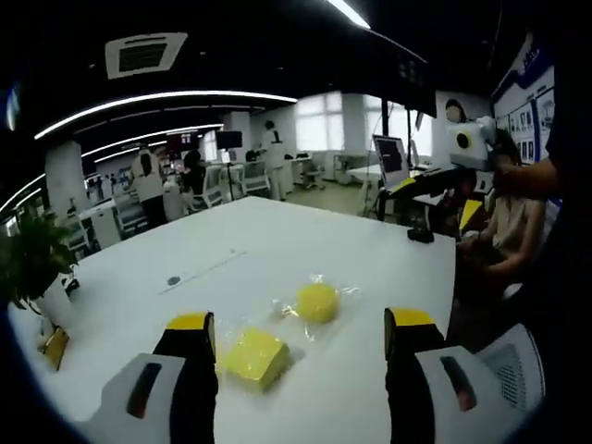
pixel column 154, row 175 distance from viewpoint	1993 millimeters
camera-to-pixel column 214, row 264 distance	520 millimeters
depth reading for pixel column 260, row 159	3252 millimeters
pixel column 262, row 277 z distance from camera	458 millimeters
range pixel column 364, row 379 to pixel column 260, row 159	3412 millimeters
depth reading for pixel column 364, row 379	202 millimeters
